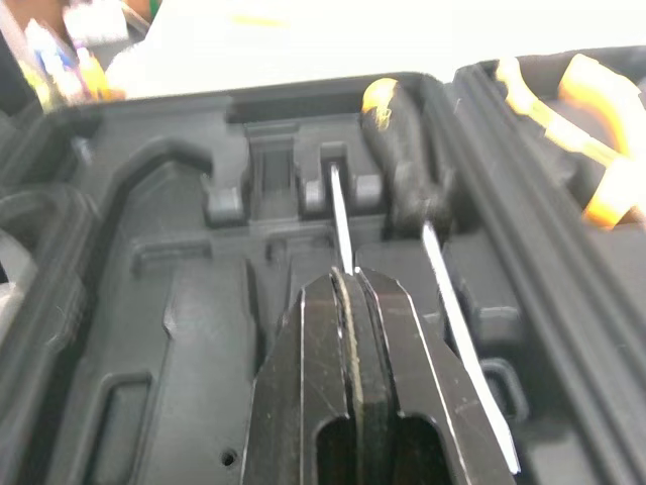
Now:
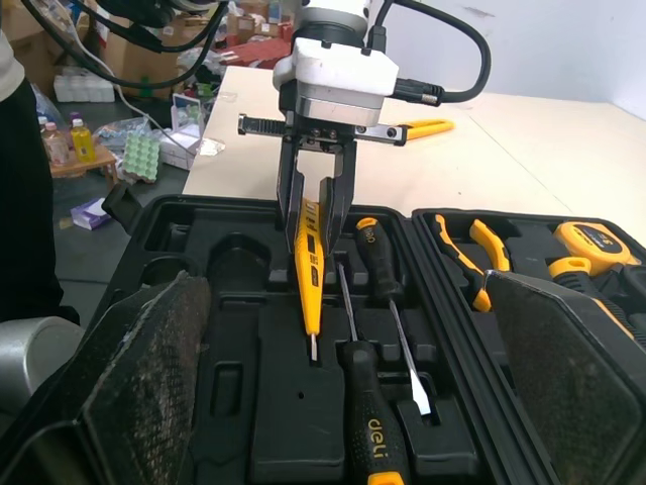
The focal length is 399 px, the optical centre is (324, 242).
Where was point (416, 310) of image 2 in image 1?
[474, 237]
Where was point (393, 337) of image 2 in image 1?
[429, 300]
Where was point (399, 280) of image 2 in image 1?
[438, 181]
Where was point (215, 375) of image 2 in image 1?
[104, 400]
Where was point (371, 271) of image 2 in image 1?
[388, 171]
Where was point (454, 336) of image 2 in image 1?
[559, 287]
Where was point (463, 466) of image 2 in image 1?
out of view
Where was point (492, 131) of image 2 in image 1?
out of view
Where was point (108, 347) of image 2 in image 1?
on the gripper
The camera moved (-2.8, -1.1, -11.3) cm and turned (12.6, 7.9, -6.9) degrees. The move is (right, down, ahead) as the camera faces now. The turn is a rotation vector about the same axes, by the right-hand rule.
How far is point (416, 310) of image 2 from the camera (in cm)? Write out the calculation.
Match in image 1: (474, 237)
Lens distortion: small
Without the rotation = (474, 237) rotated by (-12.6, -7.9, 6.9) degrees = (411, 339)
Shift in y = 339 - 310 = 29 px
Pixels from centre = 339 - 242 = 97 px
Depth = (focal length * move down - pixels from centre * move ahead) / shift = (399 * (-1.1) - 97 * (-11.3)) / 29 = (-438.9 - (-1096.1)) / 29 = 657.2 / 29 = 22.7 cm
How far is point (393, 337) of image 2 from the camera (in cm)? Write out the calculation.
Match in image 1: (429, 300)
Lens distortion: small
Without the rotation = (429, 300) rotated by (-12.6, -7.9, 6.9) degrees = (363, 401)
Shift in y = 401 - 337 = 64 px
Pixels from centre = 401 - 242 = 159 px
Depth = (focal length * move down - pixels from centre * move ahead) / shift = (399 * (-1.1) - 159 * (-11.3)) / 64 = (-438.9 - (-1796.7)) / 64 = 1357.8 / 64 = 21.2 cm
